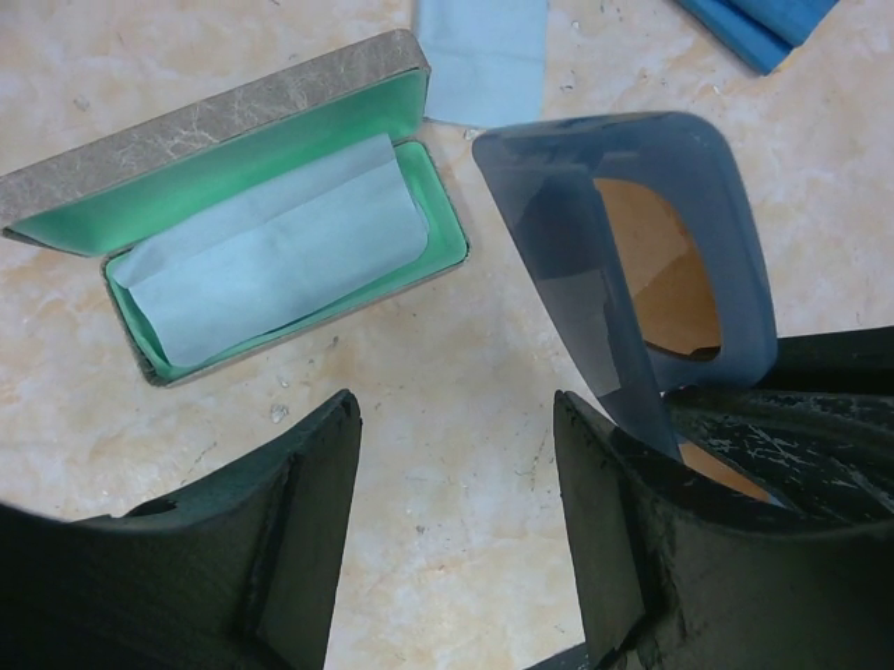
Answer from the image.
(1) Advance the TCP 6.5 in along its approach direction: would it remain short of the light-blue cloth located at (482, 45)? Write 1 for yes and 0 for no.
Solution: 1
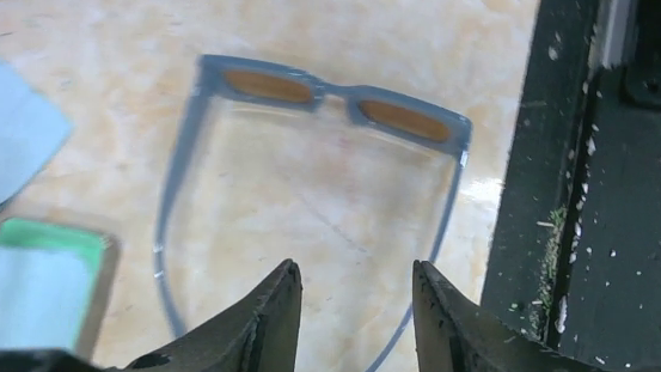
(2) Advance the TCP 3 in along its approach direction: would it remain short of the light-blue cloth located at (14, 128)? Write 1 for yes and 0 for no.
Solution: 1
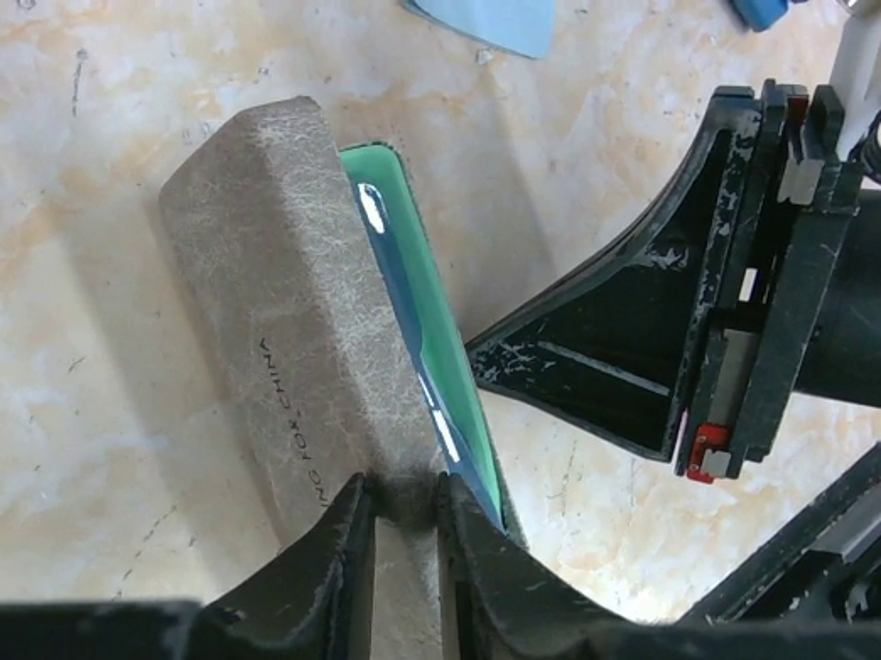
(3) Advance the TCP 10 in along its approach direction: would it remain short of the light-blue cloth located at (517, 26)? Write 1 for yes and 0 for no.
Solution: 0
